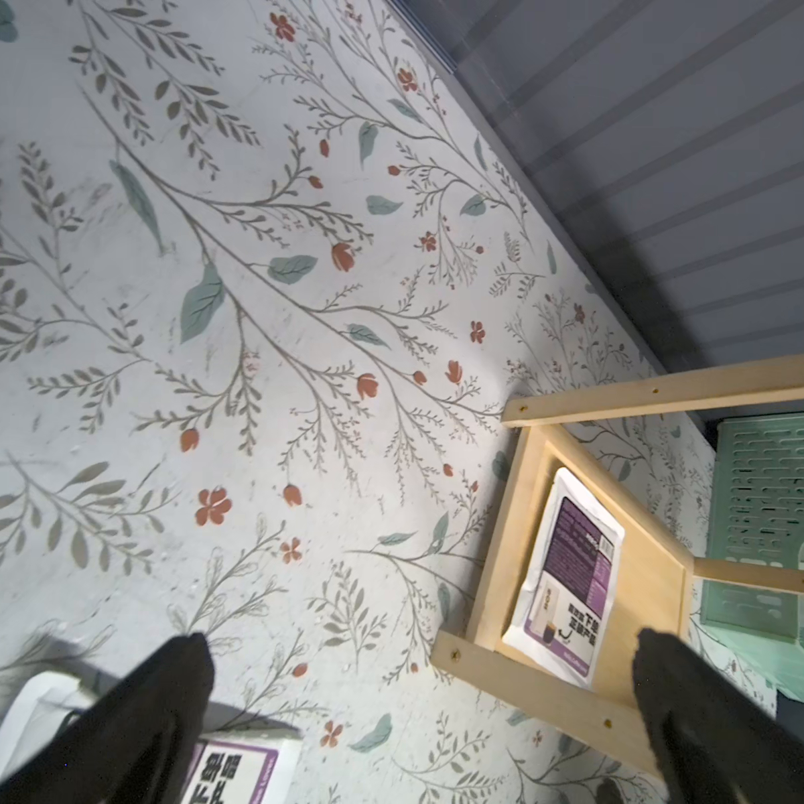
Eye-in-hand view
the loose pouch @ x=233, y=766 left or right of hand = left
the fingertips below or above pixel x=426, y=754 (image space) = above
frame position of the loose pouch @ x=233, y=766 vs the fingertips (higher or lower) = lower
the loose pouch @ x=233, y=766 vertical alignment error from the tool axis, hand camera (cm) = down 13
